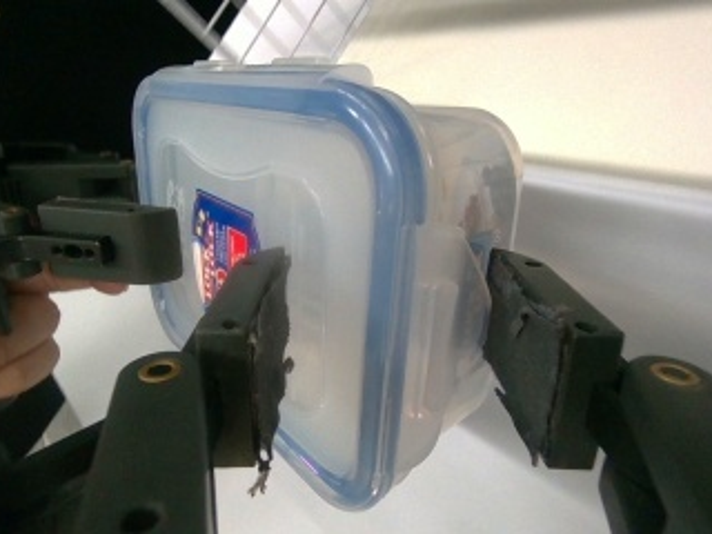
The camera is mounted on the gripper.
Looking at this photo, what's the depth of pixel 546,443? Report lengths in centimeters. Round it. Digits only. 8
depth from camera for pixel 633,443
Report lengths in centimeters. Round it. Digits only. 7
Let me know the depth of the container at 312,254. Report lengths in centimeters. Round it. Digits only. 10
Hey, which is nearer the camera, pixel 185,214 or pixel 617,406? pixel 617,406
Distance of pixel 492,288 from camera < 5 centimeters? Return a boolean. False
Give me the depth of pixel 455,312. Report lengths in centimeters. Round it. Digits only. 9
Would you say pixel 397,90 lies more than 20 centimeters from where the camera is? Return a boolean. True
